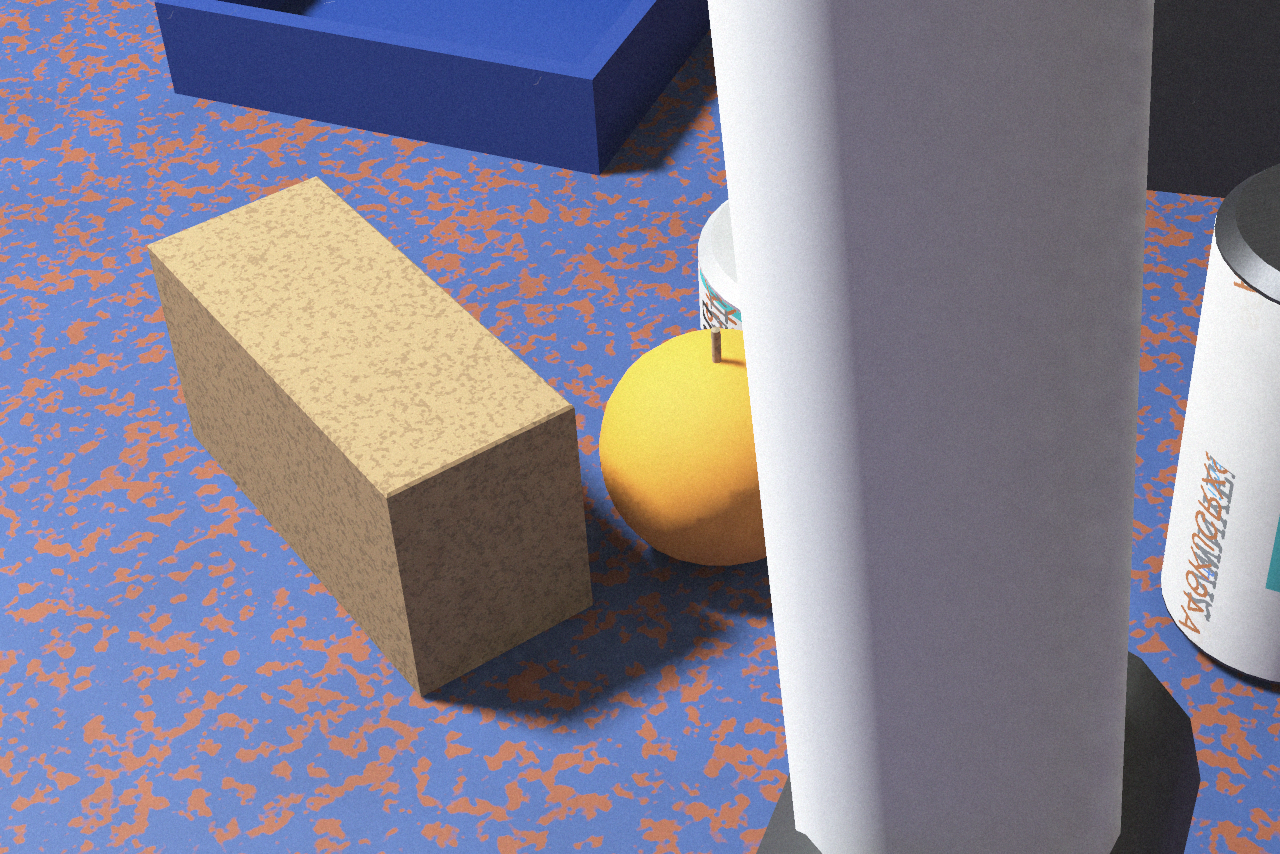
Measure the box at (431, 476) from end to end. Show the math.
Real span: about 15.0 cm
Edge pixels: (209, 220), (558, 622)
Span in pixels = sqrt((558 - 209)^2 + (622 - 220)^2) = 532 px
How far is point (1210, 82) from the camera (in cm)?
67.3
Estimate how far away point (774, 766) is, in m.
0.524
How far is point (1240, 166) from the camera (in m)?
0.689
